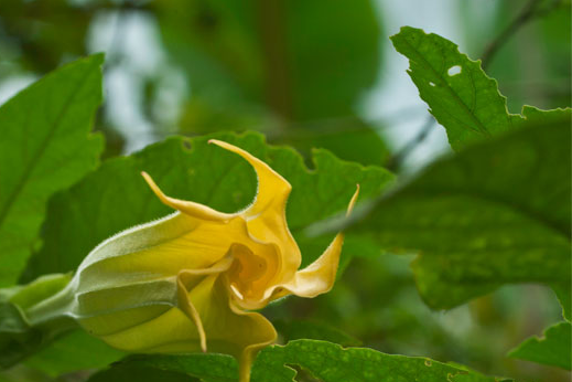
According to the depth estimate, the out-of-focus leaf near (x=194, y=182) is 60.6 centimetres from the camera.
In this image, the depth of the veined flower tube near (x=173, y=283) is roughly 50.1 centimetres.
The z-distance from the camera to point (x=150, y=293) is 50.8 centimetres.
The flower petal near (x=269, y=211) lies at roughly 50.3 centimetres from the camera.
